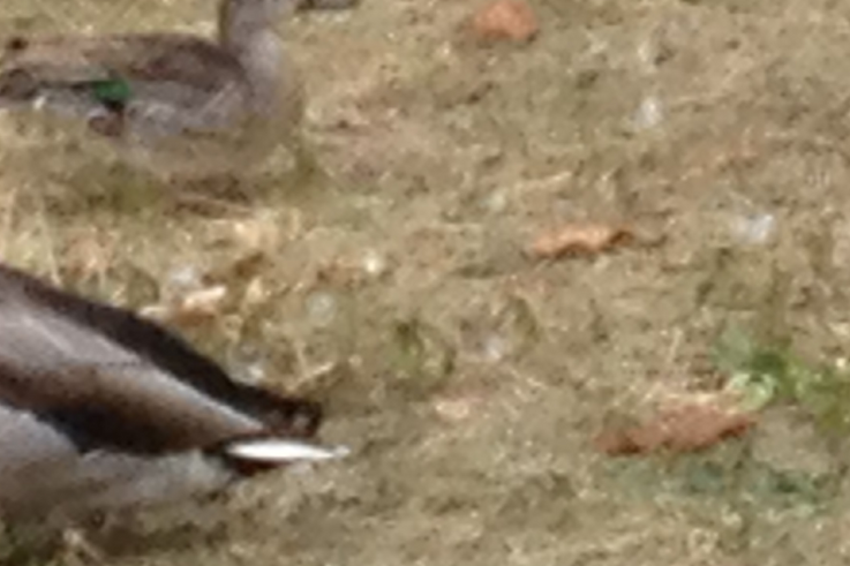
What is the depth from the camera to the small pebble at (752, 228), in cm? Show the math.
Edge pixels: (729, 227), (775, 227)
Physical span parallel to the image plane ≈ 7.3 cm
Apparent span = 775 - 729 = 46 px
Focal length ≈ 3760 px
Depth = focal length × physical span / apparent span = 3760 × 7.3 / 46 = 596.7 cm
